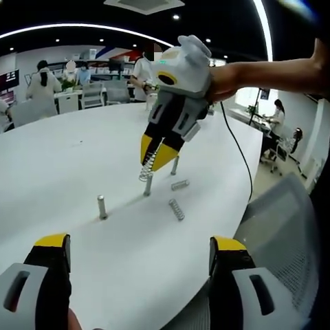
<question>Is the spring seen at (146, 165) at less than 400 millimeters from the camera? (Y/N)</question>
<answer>Y</answer>
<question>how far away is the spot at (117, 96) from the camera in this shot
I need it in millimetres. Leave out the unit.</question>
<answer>2060</answer>
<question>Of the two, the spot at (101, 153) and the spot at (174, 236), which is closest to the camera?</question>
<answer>spot at (174, 236)</answer>
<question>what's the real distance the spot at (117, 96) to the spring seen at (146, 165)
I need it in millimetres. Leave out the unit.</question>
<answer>2262</answer>
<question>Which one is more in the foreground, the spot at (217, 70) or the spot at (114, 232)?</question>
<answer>spot at (217, 70)</answer>
